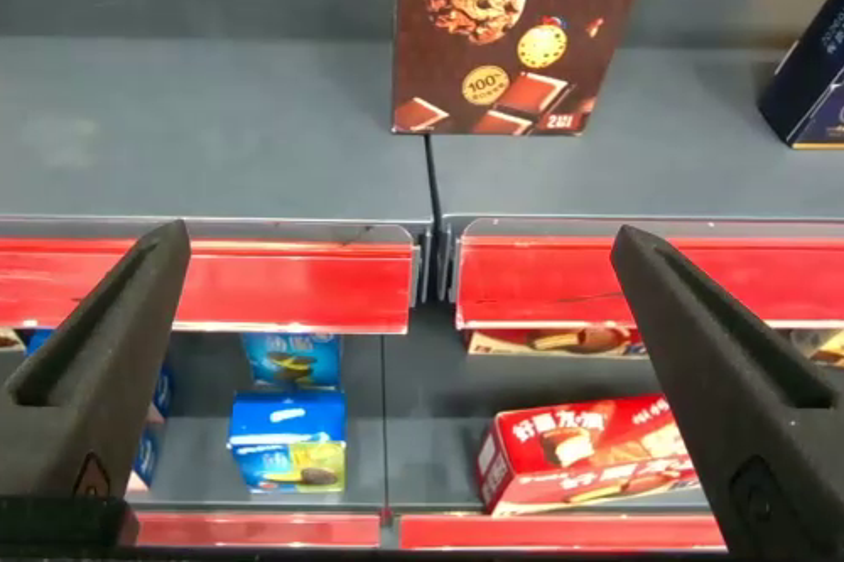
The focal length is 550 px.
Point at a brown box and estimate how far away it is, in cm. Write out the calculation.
Pixel: (520, 39)
Edges: (395, 44), (615, 44)
Span in the image = 615 − 395 = 220 px
Physical span ≈ 8.6 cm
Distance from the camera = focal length × physical span / span in the image = 550 × 8.6 / 220 = 21.5 cm
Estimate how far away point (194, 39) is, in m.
0.312
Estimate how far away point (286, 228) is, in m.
0.214
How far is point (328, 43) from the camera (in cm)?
30.9
